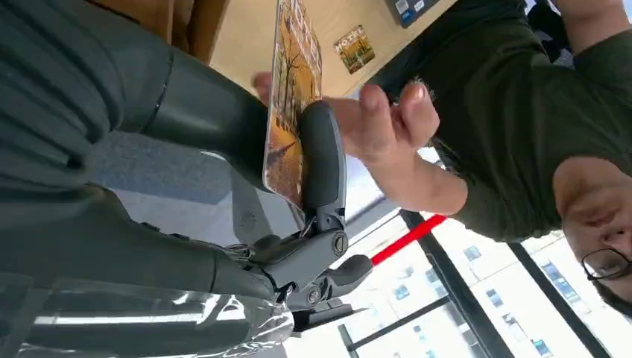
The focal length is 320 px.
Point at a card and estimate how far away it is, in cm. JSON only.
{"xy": [354, 48], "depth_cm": 53.5}
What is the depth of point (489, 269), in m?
2.879
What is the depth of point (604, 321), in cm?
243.3
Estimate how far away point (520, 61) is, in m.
0.701
